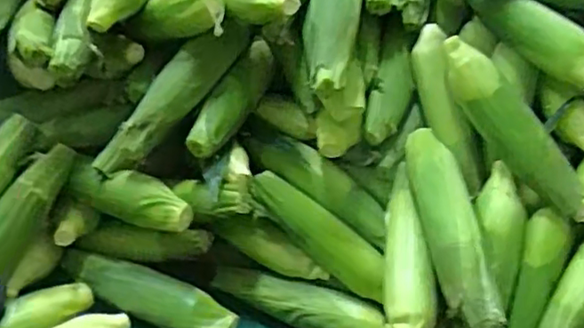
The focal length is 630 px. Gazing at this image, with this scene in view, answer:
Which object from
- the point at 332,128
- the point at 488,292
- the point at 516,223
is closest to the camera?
the point at 488,292

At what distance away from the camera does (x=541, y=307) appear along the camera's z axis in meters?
0.629

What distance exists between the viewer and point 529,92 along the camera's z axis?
0.721 metres

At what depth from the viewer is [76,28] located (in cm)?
73.7

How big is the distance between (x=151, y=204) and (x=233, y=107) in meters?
0.148

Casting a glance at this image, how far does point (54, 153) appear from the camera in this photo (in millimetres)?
762

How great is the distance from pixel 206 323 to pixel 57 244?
0.664 feet

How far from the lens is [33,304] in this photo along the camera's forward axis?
0.711 meters

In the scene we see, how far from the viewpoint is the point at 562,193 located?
25.06 inches

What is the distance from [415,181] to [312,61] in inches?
6.81

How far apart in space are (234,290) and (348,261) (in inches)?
6.12

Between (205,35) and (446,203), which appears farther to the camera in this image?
(205,35)

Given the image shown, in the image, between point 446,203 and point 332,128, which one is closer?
point 446,203

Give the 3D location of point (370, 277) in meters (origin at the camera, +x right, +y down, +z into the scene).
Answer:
(0.086, 0.126, 0.687)

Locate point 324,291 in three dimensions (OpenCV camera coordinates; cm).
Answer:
(3.9, 14.9, 73.1)

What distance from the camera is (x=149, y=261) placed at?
773 millimetres

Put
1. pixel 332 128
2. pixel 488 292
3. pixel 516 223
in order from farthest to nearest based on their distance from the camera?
pixel 332 128, pixel 516 223, pixel 488 292

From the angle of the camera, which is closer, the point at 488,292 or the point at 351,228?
the point at 488,292

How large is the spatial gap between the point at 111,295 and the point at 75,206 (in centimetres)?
11.8

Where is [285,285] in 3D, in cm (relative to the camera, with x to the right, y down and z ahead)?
(-0.7, 14.4, 74.4)

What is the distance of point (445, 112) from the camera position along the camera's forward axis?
736mm

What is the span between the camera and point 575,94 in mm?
672

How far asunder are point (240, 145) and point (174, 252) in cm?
15.0
